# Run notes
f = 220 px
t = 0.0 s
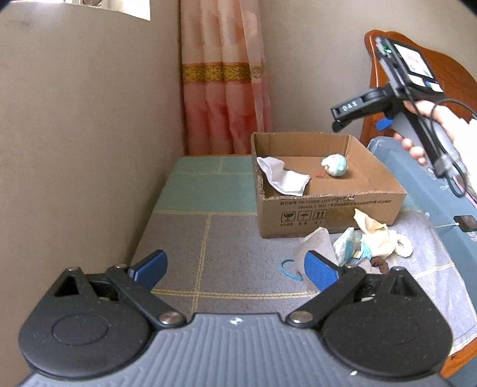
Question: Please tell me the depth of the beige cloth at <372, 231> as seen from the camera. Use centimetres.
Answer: 30.2 centimetres.

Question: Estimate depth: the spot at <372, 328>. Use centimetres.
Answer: 4.8 centimetres.

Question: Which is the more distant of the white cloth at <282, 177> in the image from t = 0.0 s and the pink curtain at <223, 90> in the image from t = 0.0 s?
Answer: The pink curtain.

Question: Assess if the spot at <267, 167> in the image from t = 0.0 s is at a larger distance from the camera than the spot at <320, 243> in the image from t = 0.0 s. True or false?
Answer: True.

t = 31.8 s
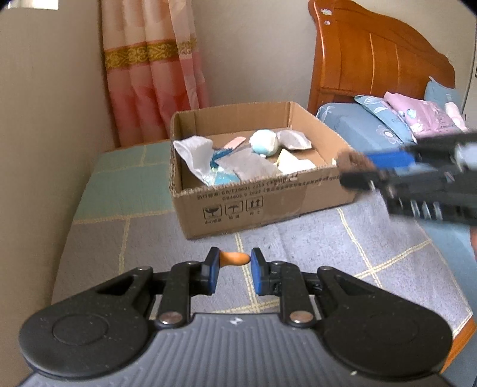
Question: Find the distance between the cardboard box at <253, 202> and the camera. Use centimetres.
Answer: 25.3 centimetres.

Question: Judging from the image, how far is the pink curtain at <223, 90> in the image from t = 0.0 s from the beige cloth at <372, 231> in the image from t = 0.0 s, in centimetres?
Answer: 62.8 centimetres.

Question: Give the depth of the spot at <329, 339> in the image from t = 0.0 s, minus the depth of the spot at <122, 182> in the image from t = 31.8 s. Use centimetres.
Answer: -30.6 centimetres.

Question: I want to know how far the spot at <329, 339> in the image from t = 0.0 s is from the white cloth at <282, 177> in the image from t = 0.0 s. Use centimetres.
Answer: 39.1 centimetres.

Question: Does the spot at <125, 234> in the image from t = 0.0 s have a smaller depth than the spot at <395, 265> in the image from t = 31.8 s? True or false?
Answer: False.

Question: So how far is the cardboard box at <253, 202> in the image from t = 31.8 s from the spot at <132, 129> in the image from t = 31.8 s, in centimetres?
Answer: 57.3 centimetres.

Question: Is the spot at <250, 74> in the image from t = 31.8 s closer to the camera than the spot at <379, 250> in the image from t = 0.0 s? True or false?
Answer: False.

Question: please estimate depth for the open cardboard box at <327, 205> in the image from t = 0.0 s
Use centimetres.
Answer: 30.0 centimetres.

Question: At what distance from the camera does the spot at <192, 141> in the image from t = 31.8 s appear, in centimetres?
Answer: 32.6 centimetres.

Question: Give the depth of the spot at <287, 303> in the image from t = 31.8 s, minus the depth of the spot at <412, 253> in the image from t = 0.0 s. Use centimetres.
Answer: -22.0 centimetres.

